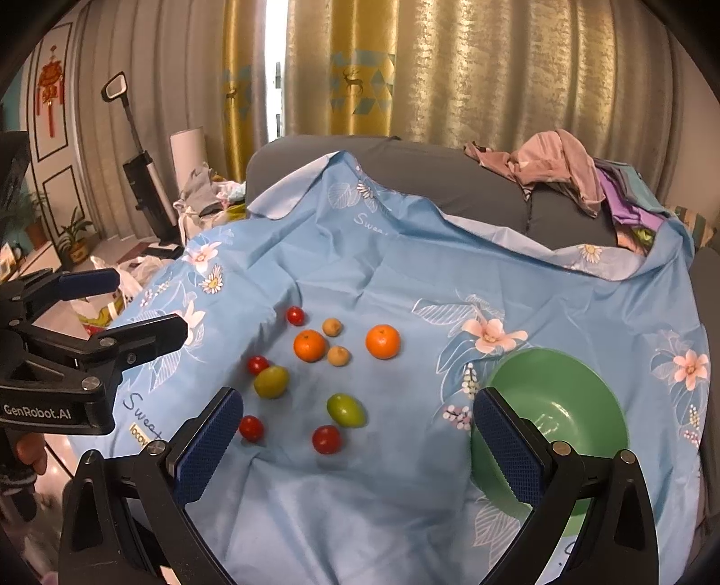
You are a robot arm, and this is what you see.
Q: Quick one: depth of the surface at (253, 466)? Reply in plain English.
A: Looks like 20.7 centimeters.
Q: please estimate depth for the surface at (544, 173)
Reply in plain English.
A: Roughly 42.6 centimeters from the viewpoint.
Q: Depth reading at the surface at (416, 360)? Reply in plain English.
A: 31.7 centimeters or so.
